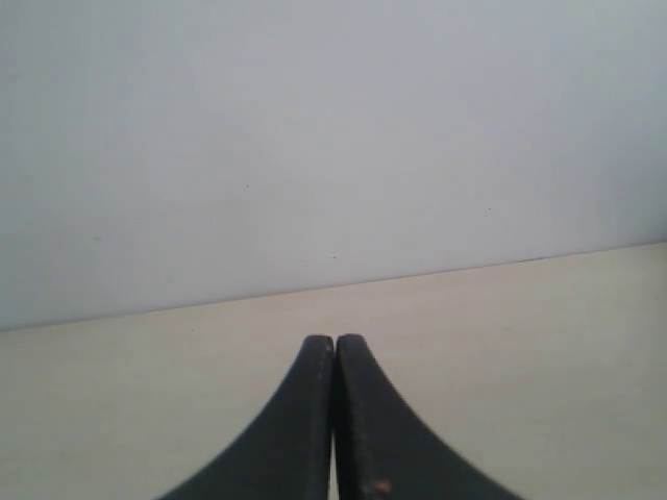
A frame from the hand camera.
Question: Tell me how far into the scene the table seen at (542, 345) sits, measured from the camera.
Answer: roughly 52.3 cm

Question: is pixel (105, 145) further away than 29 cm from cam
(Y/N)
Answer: Y

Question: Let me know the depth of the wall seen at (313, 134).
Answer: roughly 61.9 cm

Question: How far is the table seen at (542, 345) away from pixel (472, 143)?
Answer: roughly 24.2 cm

